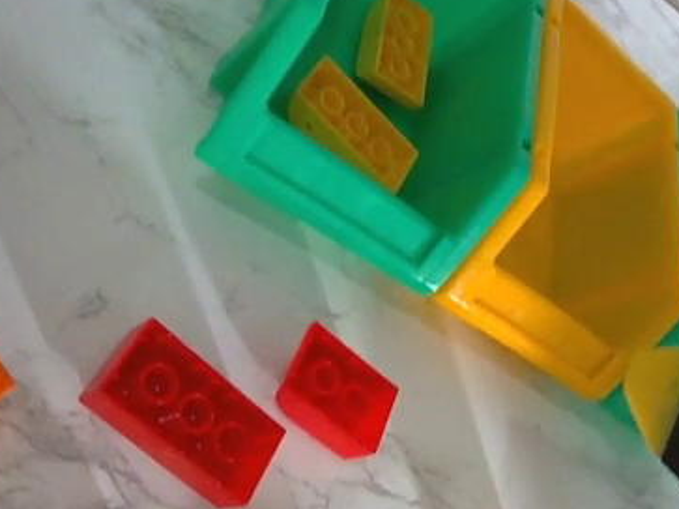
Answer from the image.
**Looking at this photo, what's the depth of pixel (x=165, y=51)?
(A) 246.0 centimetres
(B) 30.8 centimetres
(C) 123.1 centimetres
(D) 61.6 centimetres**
B

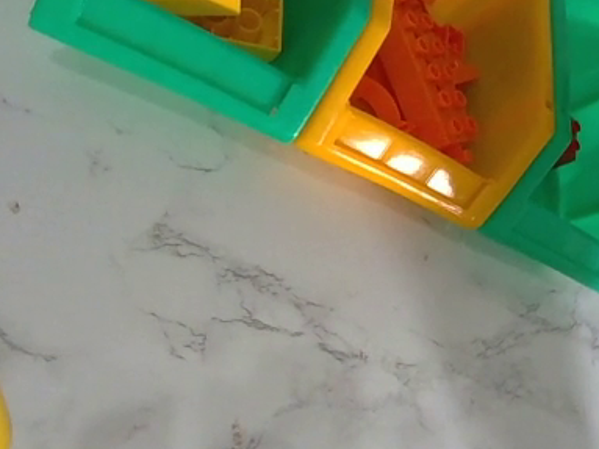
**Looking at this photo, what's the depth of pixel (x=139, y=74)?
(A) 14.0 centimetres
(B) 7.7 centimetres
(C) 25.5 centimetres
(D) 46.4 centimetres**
C

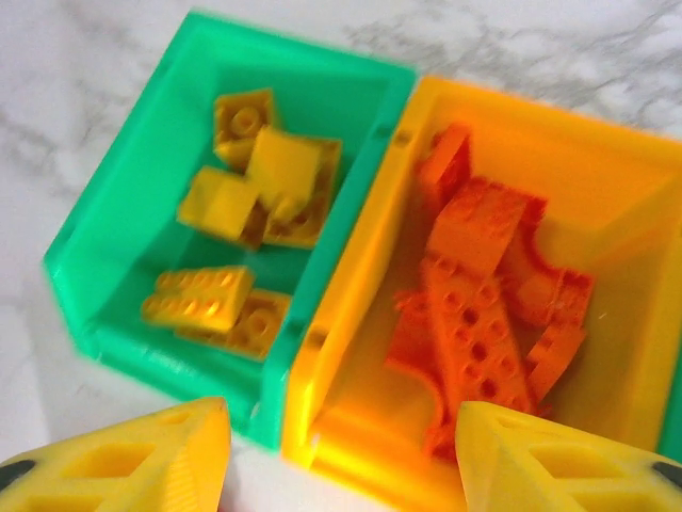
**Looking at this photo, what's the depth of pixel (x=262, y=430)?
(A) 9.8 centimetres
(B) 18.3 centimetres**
B

